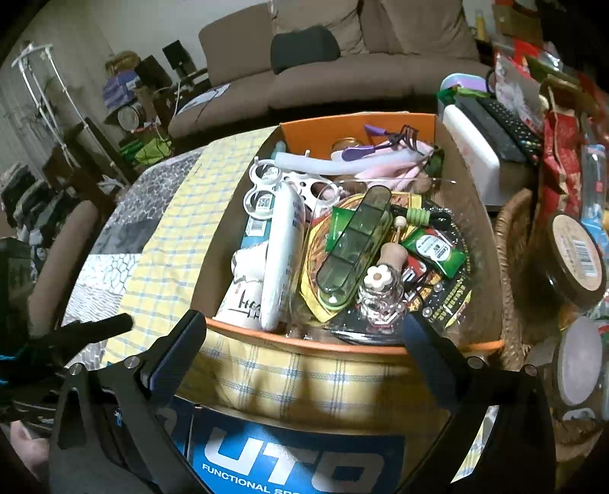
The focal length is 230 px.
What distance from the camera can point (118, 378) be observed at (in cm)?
5.2

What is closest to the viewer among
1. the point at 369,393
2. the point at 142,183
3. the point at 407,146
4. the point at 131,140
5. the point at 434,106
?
the point at 369,393

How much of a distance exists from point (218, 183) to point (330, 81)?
70.4 cm

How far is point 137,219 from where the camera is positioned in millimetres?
485

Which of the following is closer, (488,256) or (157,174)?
(488,256)

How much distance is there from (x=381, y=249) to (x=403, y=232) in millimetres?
42

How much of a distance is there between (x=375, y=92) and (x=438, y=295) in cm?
90.8

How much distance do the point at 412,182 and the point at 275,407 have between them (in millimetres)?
291

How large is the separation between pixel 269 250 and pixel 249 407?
16.3 centimetres

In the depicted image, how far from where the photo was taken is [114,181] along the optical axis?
1.149 metres

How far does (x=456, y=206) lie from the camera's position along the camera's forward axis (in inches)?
8.30

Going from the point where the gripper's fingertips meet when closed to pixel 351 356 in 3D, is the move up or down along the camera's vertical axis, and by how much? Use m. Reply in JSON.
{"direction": "down", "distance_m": 0.045}

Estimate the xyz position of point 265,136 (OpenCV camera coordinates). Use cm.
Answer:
(-8.4, -26.3, 51.3)

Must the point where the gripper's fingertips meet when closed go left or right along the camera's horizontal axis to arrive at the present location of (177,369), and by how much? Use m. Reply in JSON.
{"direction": "left", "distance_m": 0.049}

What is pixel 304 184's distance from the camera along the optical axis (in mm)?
273

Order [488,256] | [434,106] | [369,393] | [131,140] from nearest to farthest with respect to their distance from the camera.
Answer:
[488,256] → [369,393] → [434,106] → [131,140]

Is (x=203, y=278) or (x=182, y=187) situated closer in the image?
(x=203, y=278)

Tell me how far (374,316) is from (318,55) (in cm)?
128.5

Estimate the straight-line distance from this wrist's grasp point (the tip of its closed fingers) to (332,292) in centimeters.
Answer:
3.6

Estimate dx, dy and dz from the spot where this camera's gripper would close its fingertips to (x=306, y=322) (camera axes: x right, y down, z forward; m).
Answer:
(0.003, 0.027, 0.063)

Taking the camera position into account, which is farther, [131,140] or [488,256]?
[131,140]

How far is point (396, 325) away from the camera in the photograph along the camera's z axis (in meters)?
0.164

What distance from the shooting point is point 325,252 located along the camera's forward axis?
22.3 cm

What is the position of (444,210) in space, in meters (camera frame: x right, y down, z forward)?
(0.144, -0.036, 0.204)

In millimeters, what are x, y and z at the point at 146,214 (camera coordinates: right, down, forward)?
(-375, -78, 481)

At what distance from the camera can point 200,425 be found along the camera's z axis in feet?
0.479

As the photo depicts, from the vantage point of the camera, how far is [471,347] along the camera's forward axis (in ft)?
0.352
